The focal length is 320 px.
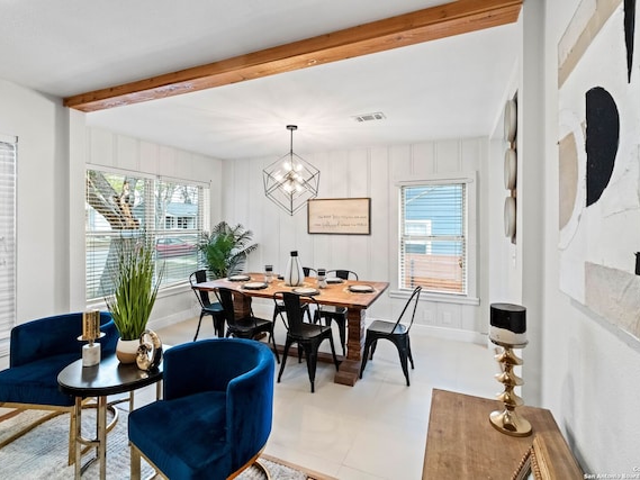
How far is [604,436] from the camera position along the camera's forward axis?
874 millimetres

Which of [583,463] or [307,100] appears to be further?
[307,100]

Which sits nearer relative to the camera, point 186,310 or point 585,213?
point 585,213

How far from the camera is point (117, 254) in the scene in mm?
4082

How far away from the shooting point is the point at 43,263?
2819 millimetres

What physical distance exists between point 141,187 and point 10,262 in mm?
1997

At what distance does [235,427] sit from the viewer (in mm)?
1472

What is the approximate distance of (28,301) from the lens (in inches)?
108

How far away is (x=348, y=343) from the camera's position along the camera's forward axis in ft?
10.8

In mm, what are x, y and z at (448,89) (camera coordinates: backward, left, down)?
(-2685, -1065, -1253)

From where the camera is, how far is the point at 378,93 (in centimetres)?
279

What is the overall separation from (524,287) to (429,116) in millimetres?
2322

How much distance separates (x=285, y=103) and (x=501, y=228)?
277 cm

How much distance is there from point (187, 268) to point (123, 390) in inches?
146

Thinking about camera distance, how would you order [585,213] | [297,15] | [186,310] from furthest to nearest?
1. [186,310]
2. [297,15]
3. [585,213]

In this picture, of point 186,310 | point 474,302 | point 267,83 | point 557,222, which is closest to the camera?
point 557,222

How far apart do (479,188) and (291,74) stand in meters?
2.88

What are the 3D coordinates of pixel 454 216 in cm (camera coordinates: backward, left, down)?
(-434, -181, -32)

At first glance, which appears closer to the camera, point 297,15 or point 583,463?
point 583,463

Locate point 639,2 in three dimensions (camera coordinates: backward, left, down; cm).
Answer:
(-67, -67, -50)

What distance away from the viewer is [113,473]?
1873mm

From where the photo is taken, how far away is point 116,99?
8.97 feet

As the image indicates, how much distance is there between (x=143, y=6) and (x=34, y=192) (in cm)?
203
